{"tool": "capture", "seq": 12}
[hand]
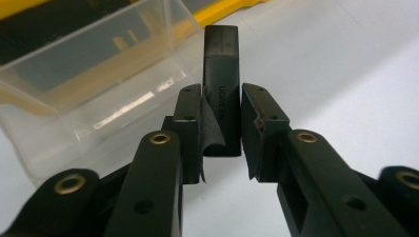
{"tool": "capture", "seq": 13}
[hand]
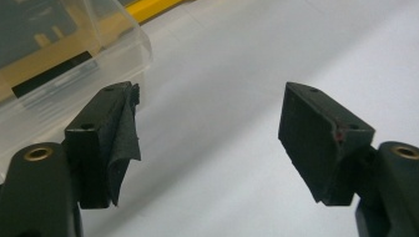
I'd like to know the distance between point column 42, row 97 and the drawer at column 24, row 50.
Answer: 0.085 m.
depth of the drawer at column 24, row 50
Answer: 0.177 m.
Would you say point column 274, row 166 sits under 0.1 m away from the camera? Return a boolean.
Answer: False
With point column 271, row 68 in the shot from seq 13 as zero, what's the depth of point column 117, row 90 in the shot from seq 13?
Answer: -0.162 m.
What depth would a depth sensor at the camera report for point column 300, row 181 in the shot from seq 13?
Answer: 0.222 m.
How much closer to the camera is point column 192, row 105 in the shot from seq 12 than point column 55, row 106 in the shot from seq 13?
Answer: 0.036 m.
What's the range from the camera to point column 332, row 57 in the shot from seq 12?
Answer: 0.263 m.
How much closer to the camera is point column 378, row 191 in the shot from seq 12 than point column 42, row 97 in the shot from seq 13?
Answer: 0.053 m.
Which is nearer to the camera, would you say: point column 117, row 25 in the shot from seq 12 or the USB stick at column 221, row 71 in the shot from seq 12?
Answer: The USB stick at column 221, row 71 in the shot from seq 12.
